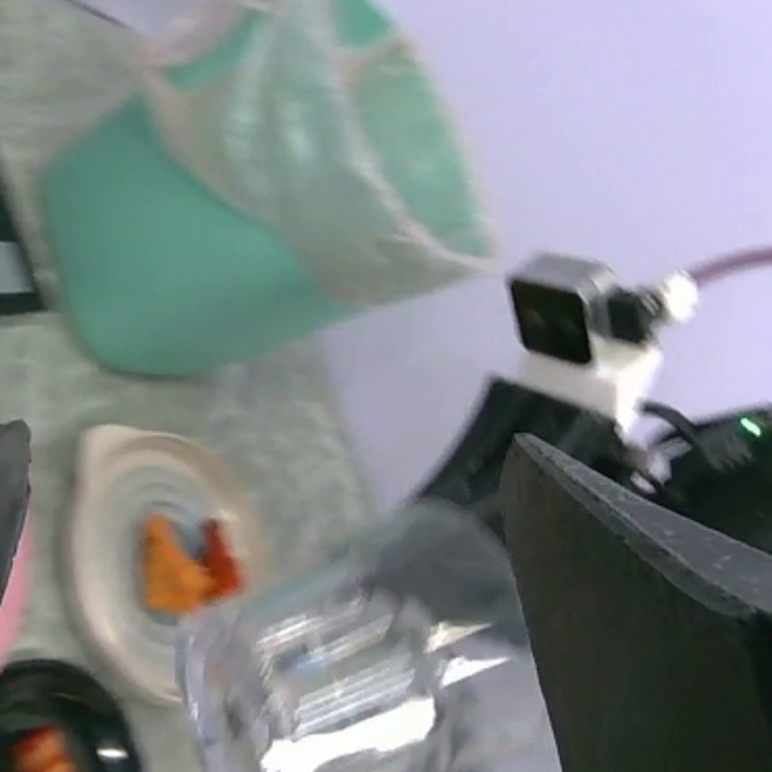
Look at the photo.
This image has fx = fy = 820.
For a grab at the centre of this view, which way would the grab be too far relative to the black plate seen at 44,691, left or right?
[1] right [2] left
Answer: [1]
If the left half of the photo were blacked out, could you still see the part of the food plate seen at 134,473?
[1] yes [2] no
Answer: [2]
